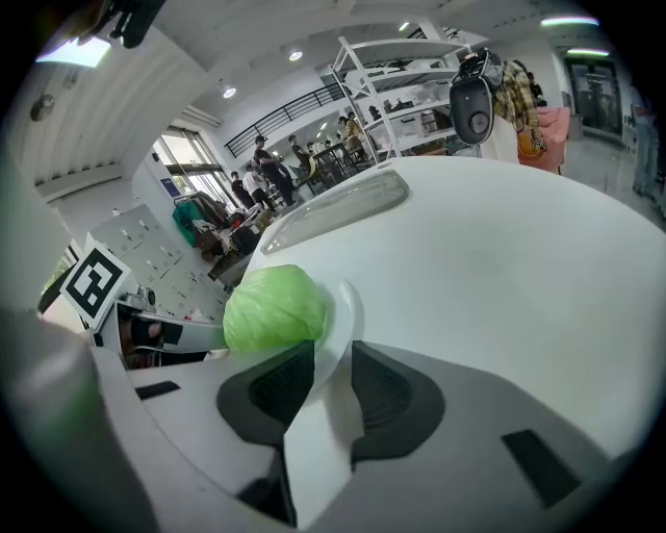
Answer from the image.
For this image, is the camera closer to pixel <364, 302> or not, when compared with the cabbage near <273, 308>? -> No.
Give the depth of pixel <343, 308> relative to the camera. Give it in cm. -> 13.6cm.
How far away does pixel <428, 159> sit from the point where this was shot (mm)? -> 347mm.
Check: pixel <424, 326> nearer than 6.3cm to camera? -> No.
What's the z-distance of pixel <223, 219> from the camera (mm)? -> 2729mm.
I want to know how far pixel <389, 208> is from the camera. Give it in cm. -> 23.7cm.
